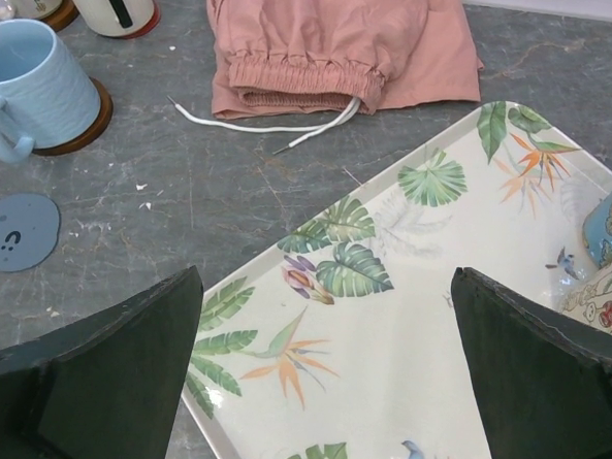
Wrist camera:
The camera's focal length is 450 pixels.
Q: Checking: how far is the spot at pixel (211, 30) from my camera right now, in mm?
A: 569 millimeters
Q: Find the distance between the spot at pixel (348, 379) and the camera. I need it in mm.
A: 364 millimeters
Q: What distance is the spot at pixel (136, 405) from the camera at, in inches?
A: 4.0 inches
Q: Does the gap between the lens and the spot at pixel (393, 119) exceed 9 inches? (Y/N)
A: Y
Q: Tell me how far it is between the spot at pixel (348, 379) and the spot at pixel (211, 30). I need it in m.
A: 0.455 meters
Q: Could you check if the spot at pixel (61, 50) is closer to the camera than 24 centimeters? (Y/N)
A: N
